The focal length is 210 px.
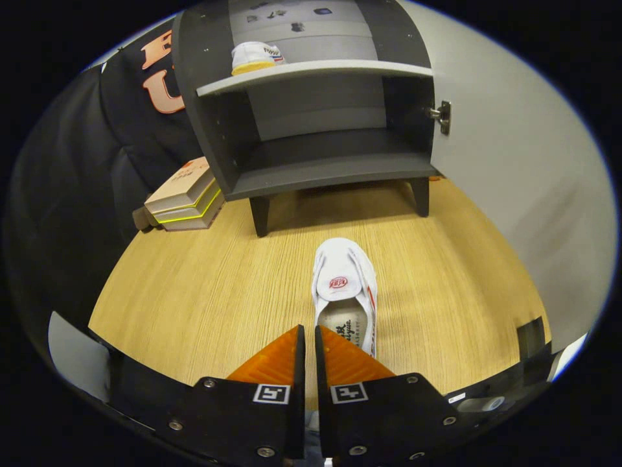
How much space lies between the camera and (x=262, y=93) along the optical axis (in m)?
0.40

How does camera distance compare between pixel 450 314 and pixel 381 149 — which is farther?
pixel 381 149

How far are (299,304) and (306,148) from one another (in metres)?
0.34

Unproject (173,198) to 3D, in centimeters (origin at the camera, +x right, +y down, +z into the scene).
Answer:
(-29.8, -9.0, 38.8)

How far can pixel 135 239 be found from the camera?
495 millimetres

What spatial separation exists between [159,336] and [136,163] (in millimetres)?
853

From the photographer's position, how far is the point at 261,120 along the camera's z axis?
46.2 centimetres

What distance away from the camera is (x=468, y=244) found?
0.30m

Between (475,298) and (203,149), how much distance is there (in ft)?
1.48

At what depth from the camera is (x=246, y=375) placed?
0.07m

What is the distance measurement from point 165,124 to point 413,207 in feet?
2.88

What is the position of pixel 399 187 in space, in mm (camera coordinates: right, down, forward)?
(207, -126, 458)

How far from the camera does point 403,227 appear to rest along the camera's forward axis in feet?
1.18

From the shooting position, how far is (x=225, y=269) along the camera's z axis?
0.35 m

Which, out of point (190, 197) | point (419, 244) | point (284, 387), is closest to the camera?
point (284, 387)

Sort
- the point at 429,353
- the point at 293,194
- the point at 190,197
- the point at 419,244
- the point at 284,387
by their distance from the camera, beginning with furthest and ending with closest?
the point at 293,194 → the point at 190,197 → the point at 419,244 → the point at 429,353 → the point at 284,387

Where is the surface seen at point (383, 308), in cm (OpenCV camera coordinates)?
(9.6, 11.2, 25.2)

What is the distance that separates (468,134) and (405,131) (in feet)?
0.79

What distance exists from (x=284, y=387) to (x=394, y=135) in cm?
52.2

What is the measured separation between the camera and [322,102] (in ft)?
1.43

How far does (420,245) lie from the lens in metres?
0.32

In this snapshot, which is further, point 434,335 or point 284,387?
point 434,335

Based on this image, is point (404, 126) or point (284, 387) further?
point (404, 126)
